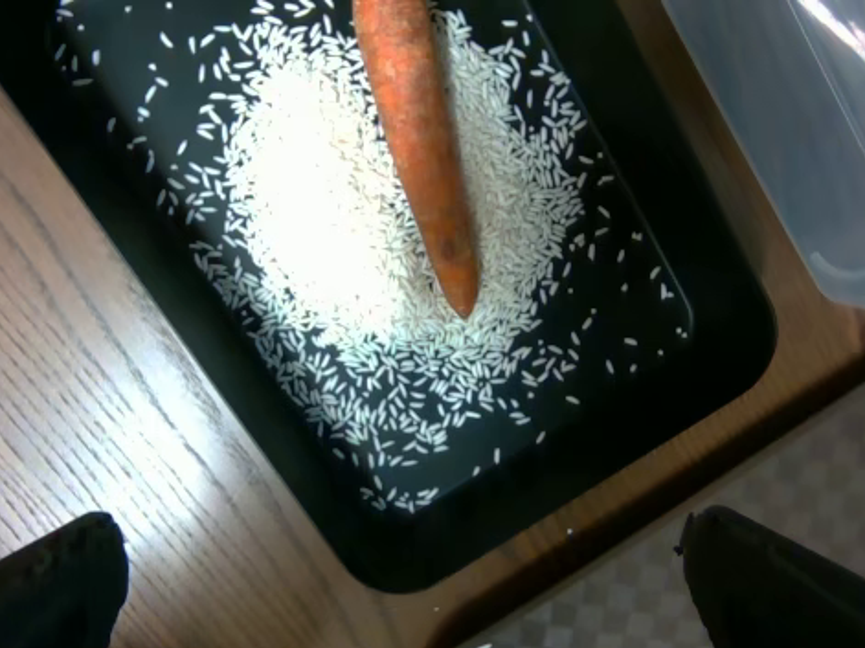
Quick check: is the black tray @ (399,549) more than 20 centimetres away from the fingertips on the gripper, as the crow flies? nope
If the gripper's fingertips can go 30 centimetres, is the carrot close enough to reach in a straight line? yep
